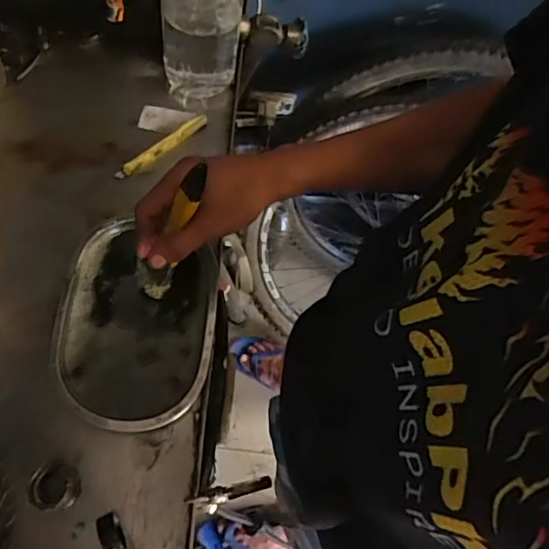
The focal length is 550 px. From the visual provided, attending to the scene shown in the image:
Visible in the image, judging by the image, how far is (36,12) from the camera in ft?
2.163

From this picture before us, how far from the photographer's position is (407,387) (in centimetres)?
34.4

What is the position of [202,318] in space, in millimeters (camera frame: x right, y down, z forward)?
(-77, 44, 573)

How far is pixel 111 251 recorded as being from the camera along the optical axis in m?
0.580

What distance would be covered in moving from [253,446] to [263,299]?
347mm

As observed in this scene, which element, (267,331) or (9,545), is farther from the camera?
(267,331)

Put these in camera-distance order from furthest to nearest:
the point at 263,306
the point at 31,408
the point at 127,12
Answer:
1. the point at 263,306
2. the point at 127,12
3. the point at 31,408

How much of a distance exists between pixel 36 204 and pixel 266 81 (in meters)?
0.831

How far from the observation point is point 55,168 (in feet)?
2.058

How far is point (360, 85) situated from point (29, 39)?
2.173 feet

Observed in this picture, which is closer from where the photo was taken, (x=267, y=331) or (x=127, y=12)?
(x=127, y=12)

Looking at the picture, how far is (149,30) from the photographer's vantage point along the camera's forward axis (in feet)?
2.207

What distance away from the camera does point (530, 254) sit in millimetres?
248

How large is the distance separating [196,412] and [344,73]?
97.0cm

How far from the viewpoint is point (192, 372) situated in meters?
0.551

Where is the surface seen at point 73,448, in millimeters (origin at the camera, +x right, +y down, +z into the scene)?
(-190, 162, 515)

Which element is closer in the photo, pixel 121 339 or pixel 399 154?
pixel 399 154

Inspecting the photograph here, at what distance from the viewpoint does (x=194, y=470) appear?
526 mm

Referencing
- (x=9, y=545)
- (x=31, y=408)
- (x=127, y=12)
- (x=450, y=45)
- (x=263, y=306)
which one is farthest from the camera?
(x=263, y=306)

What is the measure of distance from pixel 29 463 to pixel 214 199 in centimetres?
29.9

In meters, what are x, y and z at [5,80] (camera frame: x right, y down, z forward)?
(-0.344, -0.248, 0.654)

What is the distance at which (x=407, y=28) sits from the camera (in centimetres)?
115.1

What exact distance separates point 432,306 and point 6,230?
469 millimetres
